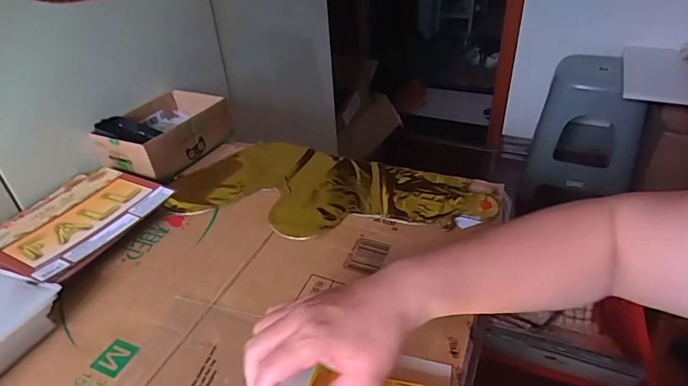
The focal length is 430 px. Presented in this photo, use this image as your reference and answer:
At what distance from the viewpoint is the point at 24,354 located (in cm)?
40.8

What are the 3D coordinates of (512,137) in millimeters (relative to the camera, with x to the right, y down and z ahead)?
(952, -316, 2496)

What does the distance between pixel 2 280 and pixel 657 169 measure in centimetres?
213.4

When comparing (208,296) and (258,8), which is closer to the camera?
(208,296)

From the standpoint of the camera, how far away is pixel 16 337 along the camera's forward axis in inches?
15.84

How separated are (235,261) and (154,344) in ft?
0.414

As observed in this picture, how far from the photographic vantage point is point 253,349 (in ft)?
1.017

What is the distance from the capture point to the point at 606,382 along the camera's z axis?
2.071 ft

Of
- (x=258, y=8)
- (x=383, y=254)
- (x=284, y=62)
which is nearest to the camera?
(x=383, y=254)

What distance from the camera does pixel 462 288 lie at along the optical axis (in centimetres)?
33.1

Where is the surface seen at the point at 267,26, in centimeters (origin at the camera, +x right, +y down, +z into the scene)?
(-24.8, -54.2, 140.0)

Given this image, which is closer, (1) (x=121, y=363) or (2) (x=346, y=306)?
(2) (x=346, y=306)

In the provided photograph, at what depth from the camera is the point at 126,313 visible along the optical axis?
17.35 inches

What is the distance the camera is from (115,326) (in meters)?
0.428

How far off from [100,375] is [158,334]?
2.28 inches

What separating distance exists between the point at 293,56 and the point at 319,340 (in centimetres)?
138.6

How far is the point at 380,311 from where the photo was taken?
0.992 feet

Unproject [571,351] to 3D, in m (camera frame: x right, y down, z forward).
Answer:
(0.330, 0.231, 0.646)

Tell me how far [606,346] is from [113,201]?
2.703 feet

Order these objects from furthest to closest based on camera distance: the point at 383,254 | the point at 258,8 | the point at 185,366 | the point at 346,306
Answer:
the point at 258,8
the point at 383,254
the point at 185,366
the point at 346,306

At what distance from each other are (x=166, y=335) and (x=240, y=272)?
0.328 feet

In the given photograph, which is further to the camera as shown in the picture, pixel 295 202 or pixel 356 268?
pixel 295 202

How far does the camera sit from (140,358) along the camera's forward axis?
394mm
